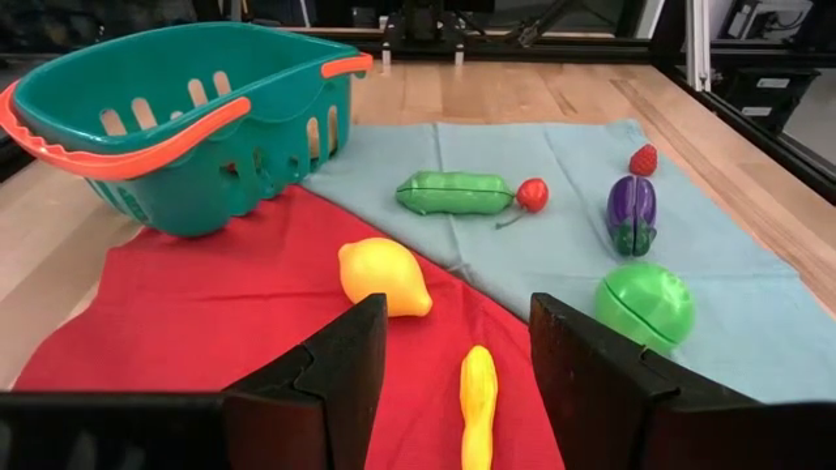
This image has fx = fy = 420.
If my eyes are on the green cucumber and I'm where the camera is, should I glance left or right to spot the purple eggplant? right
If I push the purple eggplant from its left side, will it move toward the centre or away from the centre of the photo? away from the centre
If the strawberry at (x=645, y=157) were spun around to face directly toward the green cucumber, which side of the picture would it be facing, right or left? left
To push the strawberry at (x=645, y=157) off the farther of the photo's left and right edges, which side of it do I poke, right or left? right
